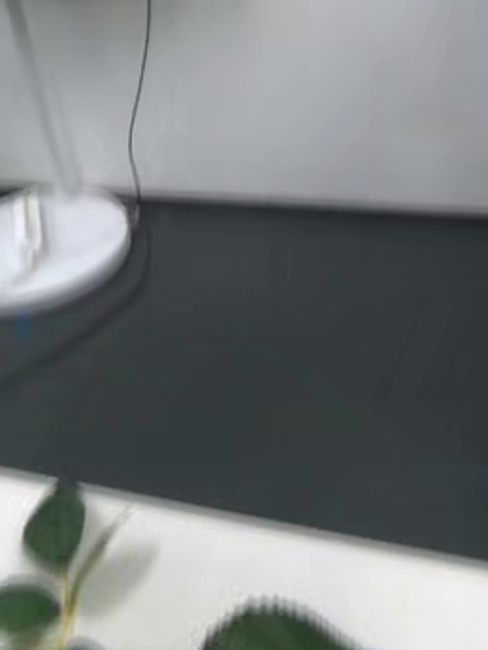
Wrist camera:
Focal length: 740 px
Q1. Which one is closer to the lens, pixel (315, 294) or pixel (61, 607), in this image?
A1. Pixel (61, 607)

Q2. farther from camera: pixel (349, 511) than pixel (144, 189)? Answer yes or no.
A2. No

Q3. What is the distance between pixel (61, 607) and pixel (315, 294), measured point to point?
A3. 1.44 metres

Q4. Find the real distance, not the image one, between pixel (349, 511) and pixel (12, 247).
A4. 1.18 metres

